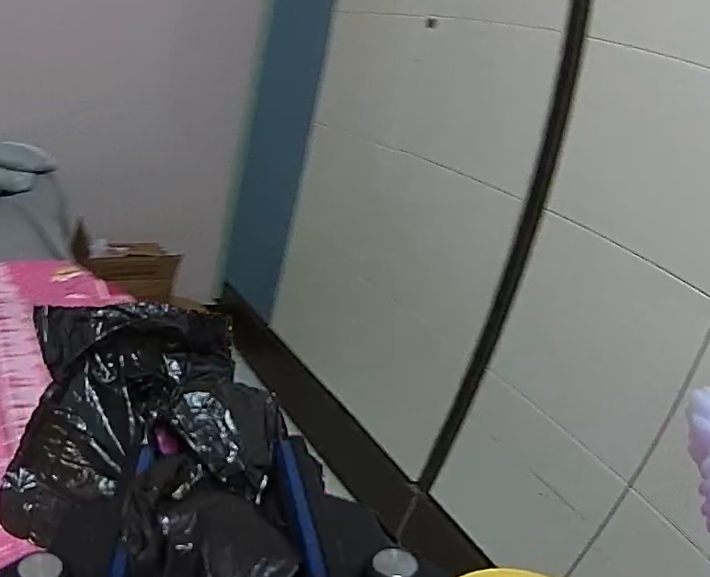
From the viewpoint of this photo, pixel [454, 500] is 110.9 cm away.
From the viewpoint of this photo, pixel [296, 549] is 8.6 cm away.
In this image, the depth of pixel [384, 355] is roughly 130.3 cm.
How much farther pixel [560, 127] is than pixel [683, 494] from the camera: 19.7 cm.
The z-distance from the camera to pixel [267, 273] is 173.5 cm.
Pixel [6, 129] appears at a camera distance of 137.9 cm.
